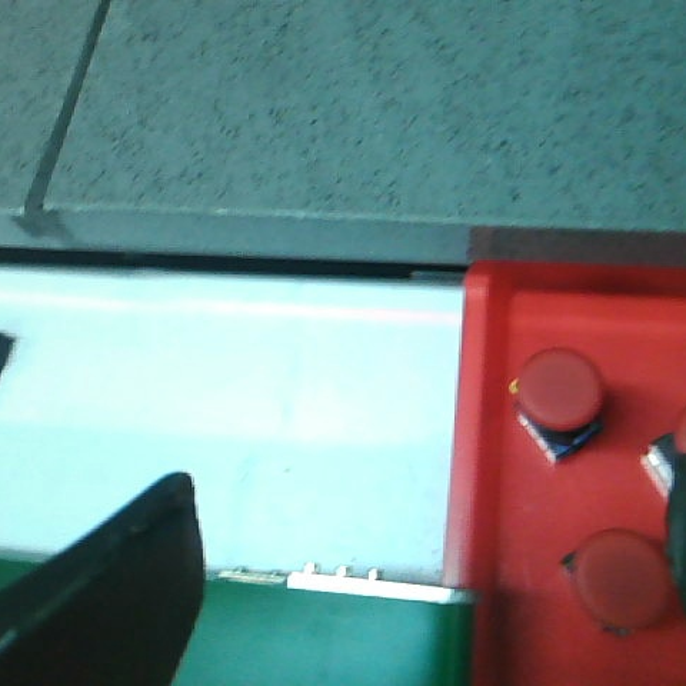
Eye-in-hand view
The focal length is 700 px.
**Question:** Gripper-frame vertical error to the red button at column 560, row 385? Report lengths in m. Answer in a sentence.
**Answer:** Move the gripper 0.060 m down.

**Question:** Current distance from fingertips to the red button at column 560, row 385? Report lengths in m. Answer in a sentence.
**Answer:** It measures 0.197 m.

